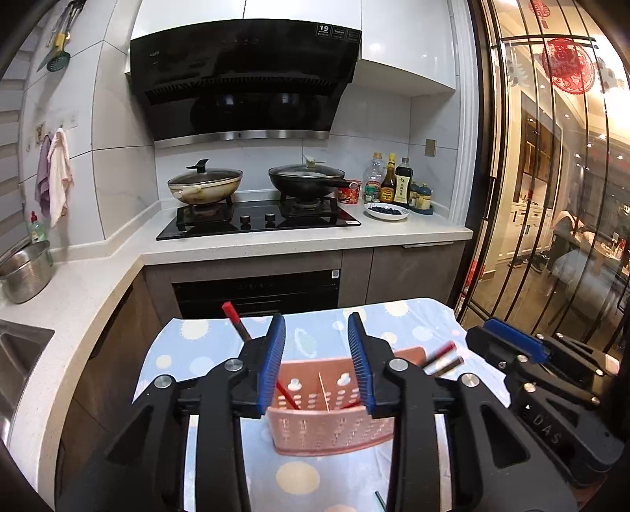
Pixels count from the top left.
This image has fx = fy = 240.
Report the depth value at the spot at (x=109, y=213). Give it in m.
About 0.600 m.
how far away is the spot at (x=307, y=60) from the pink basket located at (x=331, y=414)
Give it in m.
It comes to 1.007 m.
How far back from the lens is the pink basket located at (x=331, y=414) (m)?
0.184 m from the camera.
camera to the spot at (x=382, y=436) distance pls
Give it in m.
0.252 m or so.
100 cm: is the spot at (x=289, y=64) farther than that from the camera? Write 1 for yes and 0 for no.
0
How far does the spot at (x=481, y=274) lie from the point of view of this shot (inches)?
That's 38.6 in.
